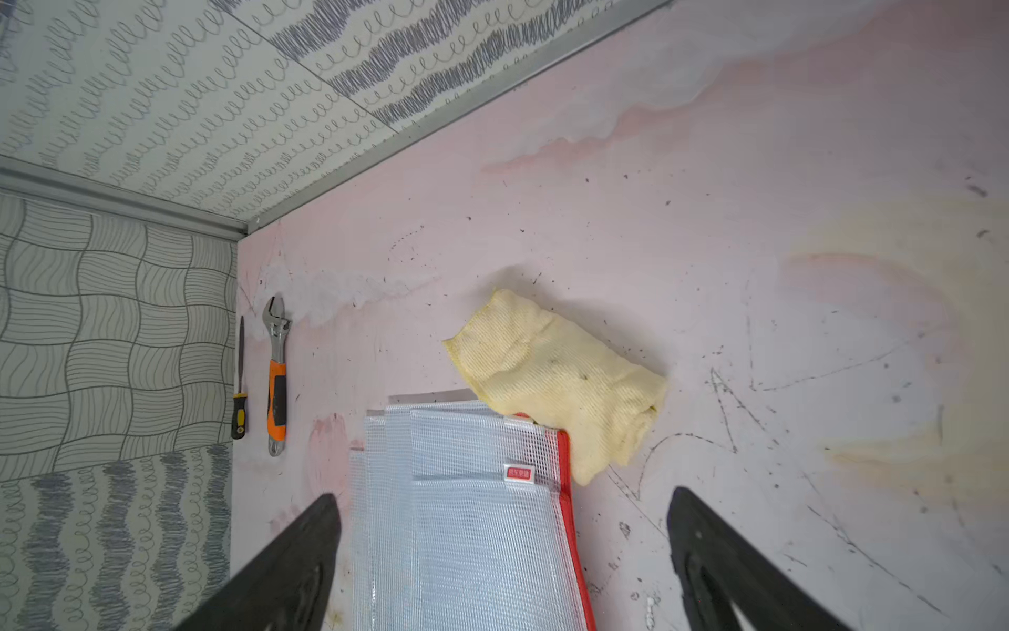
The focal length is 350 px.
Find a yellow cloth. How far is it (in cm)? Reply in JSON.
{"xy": [530, 362], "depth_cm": 26.0}
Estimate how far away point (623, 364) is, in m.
0.24
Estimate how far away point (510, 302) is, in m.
0.29
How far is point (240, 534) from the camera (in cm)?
51.3
